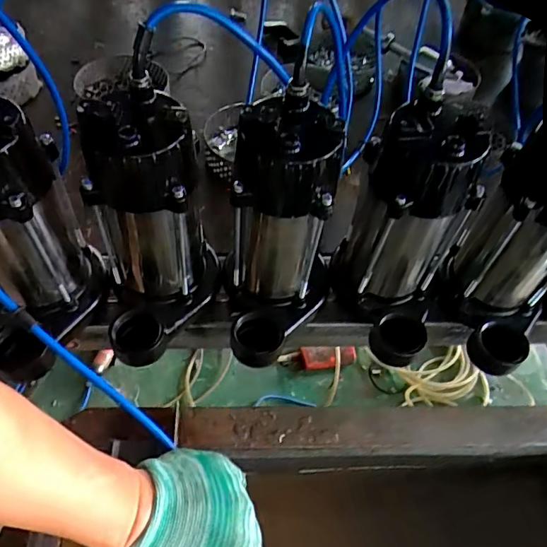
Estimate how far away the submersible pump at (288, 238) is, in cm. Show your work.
Edges: (293, 81), (261, 367)
Physical size: about 27.6 cm
Size in the image = sqrt((293 - 261)^2 + (367 - 81)^2) = 288 px
Focal length: about 490 px
Distance from the camera = focal length * physical size / size in the image = 490 * 27.6 / 288 = 47.0 cm
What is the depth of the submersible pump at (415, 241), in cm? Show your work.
Edges: (474, 109), (380, 361)
Physical size: about 26.3 cm
Size in the image = sqrt((474 - 380)^2 + (361 - 109)^2) = 269 px
Distance from the camera = focal length * physical size / size in the image = 490 * 26.3 / 269 = 47.9 cm
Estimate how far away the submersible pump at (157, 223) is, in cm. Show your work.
Edges: (108, 81), (157, 359)
Physical size: about 26.9 cm
Size in the image = sqrt((157 - 108)^2 + (359 - 81)^2) = 282 px
Distance from the camera = focal length * physical size / size in the image = 490 * 26.9 / 282 = 46.7 cm
